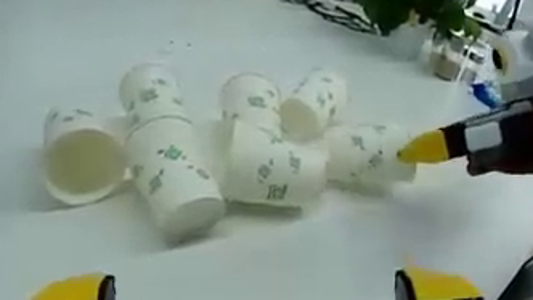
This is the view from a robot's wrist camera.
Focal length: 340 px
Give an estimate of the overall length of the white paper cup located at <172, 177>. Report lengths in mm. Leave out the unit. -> 101
